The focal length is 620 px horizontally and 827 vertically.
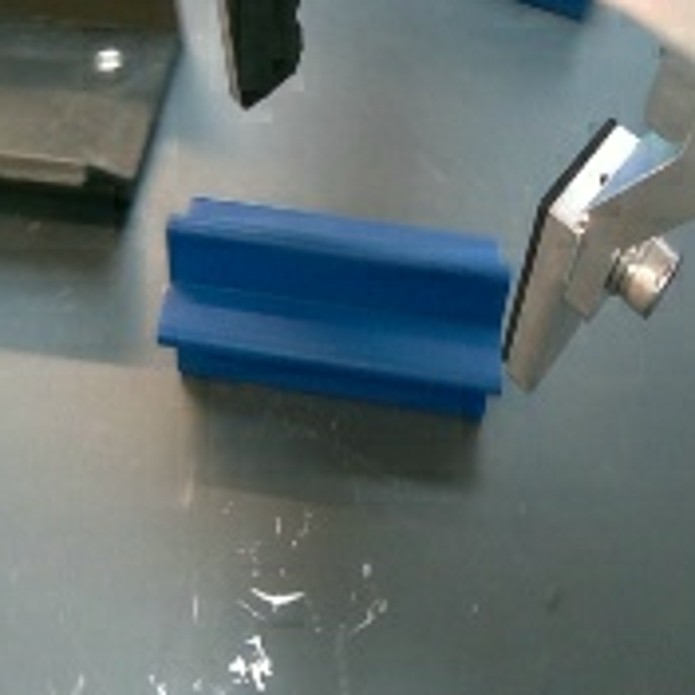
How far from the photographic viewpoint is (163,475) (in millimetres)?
188

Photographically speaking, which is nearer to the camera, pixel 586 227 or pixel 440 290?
pixel 586 227

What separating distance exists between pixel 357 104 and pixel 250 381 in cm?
11.2

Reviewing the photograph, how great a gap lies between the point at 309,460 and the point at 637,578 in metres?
0.100

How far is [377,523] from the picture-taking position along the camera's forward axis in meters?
0.184

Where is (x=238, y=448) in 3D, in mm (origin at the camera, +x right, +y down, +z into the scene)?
(-34, 23, 193)

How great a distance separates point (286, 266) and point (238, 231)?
15 mm

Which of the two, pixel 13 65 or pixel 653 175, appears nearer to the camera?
pixel 653 175

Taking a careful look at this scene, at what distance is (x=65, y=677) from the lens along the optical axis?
0.163 metres

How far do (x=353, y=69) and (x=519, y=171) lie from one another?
0.082m

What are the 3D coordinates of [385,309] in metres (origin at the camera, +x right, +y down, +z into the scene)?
(0.011, -0.008, 0.181)

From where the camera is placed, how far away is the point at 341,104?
0.263m

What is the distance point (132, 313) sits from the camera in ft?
0.699

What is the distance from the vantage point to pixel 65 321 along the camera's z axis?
0.689 feet

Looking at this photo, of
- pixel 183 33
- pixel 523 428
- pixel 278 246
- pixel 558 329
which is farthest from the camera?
pixel 183 33

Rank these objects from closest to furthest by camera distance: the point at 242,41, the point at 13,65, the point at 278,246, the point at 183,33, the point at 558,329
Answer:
1. the point at 558,329
2. the point at 242,41
3. the point at 278,246
4. the point at 13,65
5. the point at 183,33

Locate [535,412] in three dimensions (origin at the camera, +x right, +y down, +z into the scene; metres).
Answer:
(0.062, 0.016, 0.202)

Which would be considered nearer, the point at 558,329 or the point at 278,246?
the point at 558,329

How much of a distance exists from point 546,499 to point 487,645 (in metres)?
0.039

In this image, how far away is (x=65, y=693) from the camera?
0.531ft

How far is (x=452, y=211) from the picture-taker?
239 mm

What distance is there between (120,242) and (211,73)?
7.9cm

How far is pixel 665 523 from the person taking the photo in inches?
7.37
